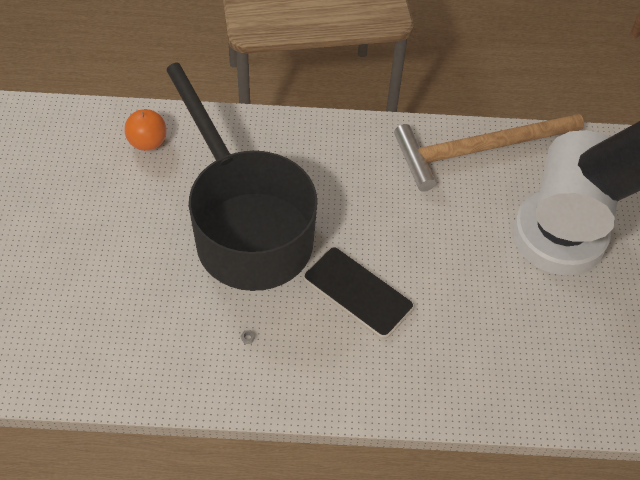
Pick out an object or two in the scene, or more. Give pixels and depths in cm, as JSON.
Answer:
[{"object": "pot", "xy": [248, 208], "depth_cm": 135.8}, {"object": "phone", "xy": [358, 292], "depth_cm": 128.1}]

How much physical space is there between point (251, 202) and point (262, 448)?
0.914 meters

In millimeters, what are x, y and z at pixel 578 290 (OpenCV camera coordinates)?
(355, 69, 1303)

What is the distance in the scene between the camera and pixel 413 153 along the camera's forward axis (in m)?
1.397

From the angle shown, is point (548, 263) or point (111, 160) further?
point (111, 160)

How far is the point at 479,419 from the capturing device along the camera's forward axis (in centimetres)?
119.1

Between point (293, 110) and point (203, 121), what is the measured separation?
0.202 meters

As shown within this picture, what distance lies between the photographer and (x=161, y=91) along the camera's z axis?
2.708 metres

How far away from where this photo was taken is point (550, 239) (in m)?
1.304

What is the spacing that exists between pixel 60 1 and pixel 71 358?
6.421ft

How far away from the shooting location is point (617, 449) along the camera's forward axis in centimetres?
117.5

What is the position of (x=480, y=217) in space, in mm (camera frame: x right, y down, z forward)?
(231, -32, 1368)

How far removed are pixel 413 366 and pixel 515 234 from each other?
253 millimetres

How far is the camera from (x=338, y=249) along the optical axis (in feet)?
4.327

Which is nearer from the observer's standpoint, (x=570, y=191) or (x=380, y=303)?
(x=570, y=191)

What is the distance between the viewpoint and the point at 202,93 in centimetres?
270.9

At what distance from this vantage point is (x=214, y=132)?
4.294 ft

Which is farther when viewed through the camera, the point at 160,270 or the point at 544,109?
the point at 544,109
